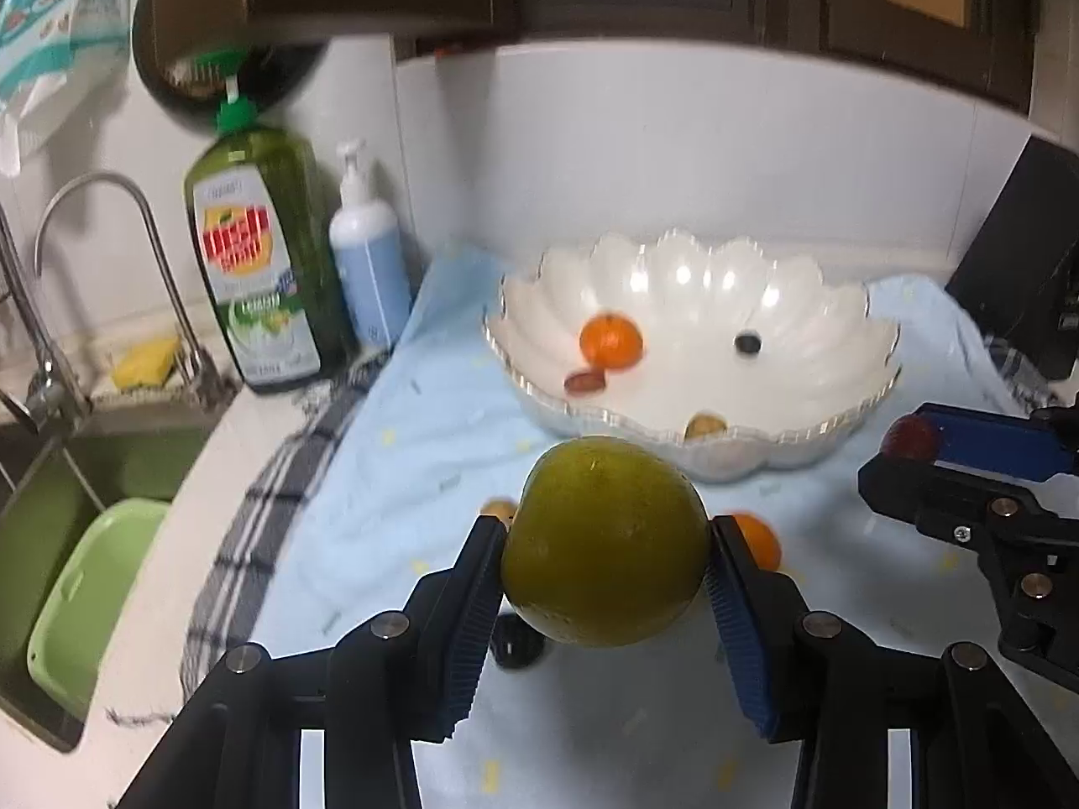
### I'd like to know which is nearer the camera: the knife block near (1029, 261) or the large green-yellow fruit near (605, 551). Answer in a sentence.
Out of the knife block near (1029, 261) and the large green-yellow fruit near (605, 551), closest to the camera is the large green-yellow fruit.

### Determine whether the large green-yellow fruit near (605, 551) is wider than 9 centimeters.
no

